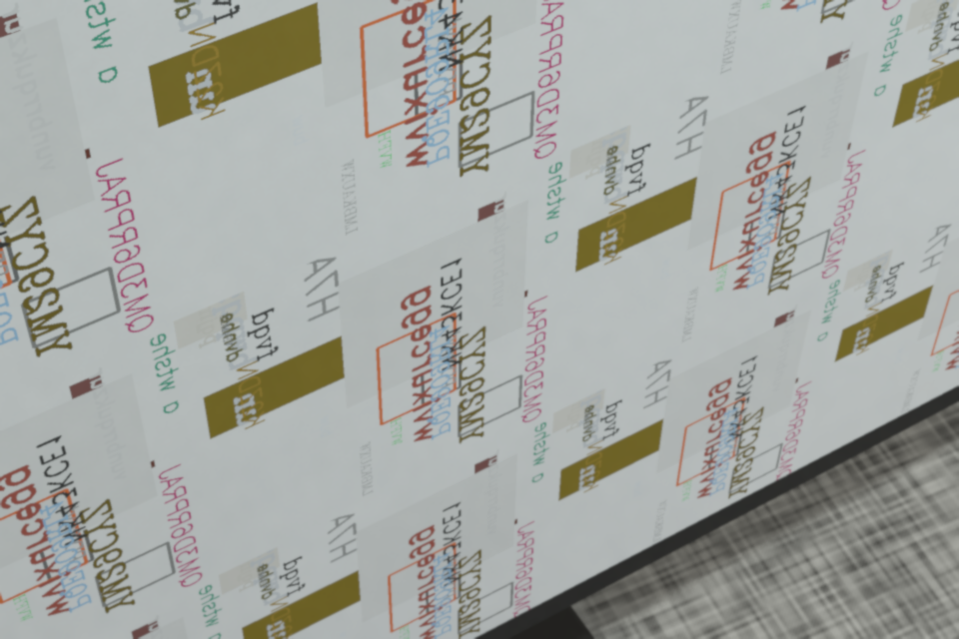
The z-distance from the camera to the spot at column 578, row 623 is 65.1 centimeters.
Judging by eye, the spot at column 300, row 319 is 37.5 centimeters from the camera.
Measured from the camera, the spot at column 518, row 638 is 64.7 centimeters away.
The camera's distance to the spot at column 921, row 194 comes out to 47.5 centimeters.
